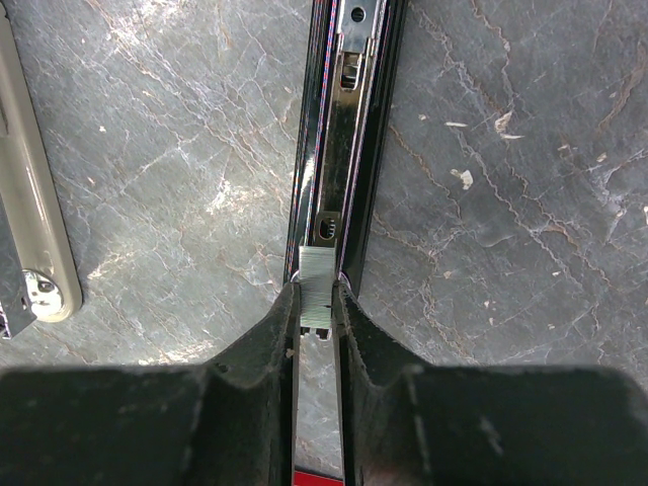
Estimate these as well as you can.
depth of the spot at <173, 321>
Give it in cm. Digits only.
21.5
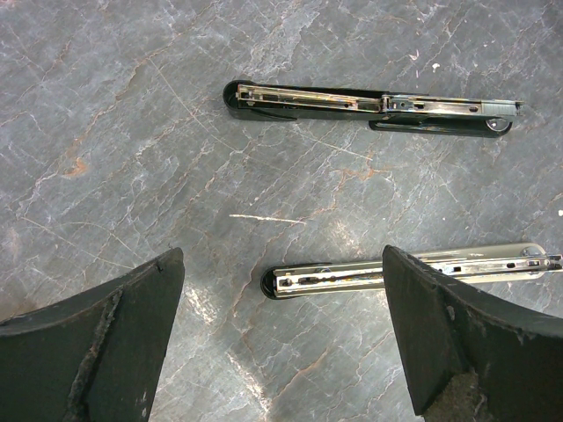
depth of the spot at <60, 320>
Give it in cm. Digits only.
7.4
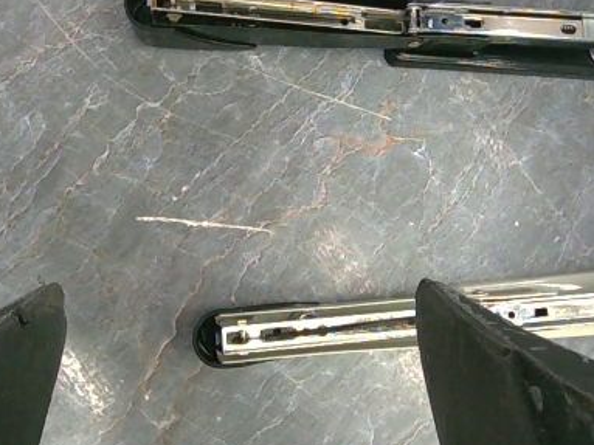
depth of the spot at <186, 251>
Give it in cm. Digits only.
30.1
